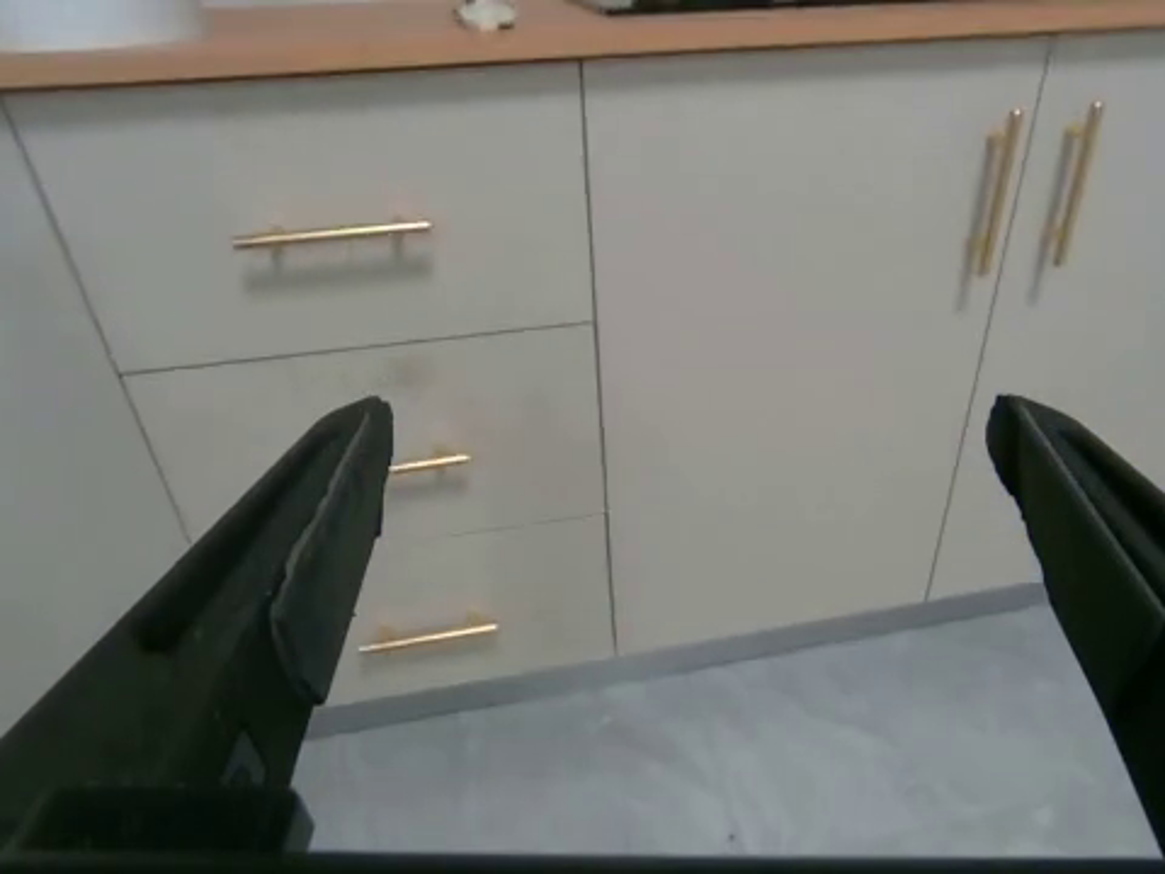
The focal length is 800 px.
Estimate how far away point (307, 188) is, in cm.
64.0
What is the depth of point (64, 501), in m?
0.74
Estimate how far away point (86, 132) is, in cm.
57.7
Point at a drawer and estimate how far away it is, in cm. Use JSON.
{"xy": [180, 168], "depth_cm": 60.6}
